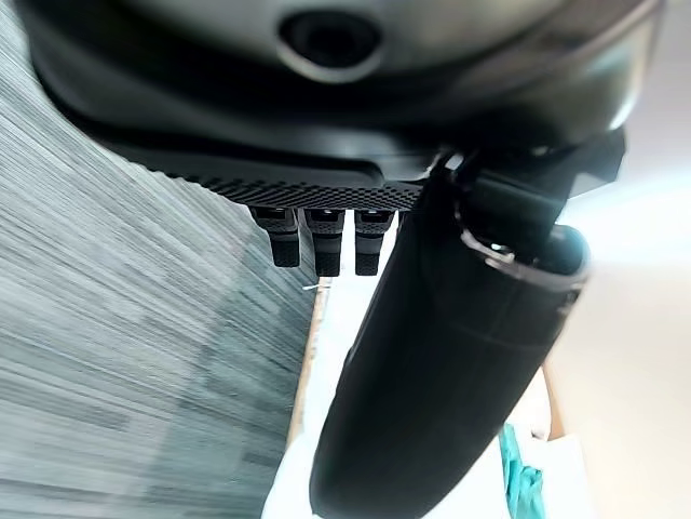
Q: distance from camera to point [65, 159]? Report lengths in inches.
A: 26.3 in
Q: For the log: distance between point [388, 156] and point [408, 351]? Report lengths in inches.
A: 1.6 in
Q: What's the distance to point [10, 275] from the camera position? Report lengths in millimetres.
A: 554 mm
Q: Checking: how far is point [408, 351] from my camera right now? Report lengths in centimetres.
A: 7.1 cm
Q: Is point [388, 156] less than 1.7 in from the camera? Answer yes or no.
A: no
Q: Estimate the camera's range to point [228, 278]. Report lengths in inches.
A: 39.4 in
